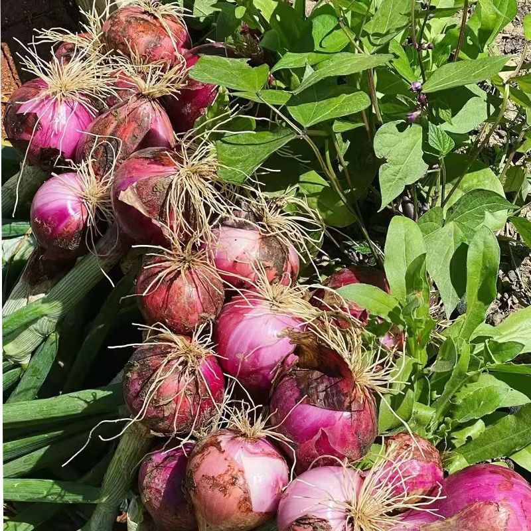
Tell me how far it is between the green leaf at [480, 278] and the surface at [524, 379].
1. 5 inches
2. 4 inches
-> 2
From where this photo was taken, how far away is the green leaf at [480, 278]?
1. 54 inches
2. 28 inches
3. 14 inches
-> 2
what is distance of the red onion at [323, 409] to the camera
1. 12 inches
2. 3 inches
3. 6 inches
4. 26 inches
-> 4
